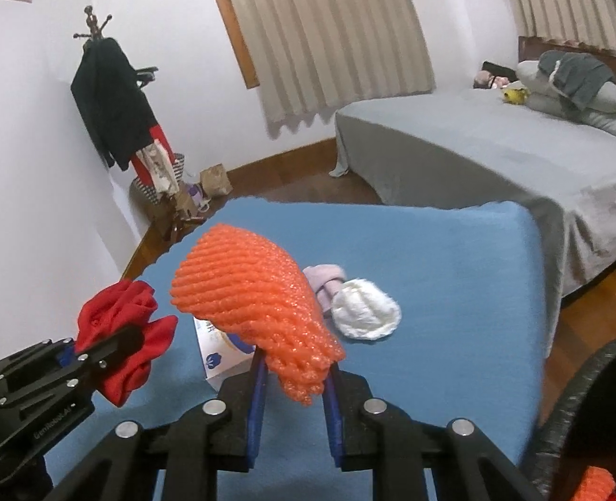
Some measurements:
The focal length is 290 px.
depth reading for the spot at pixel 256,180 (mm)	2446
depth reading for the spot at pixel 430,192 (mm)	1023
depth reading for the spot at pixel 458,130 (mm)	904
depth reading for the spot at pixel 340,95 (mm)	2183
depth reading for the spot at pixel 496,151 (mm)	691
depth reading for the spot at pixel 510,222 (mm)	339
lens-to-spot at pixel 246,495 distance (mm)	153
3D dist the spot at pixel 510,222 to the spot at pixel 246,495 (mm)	439
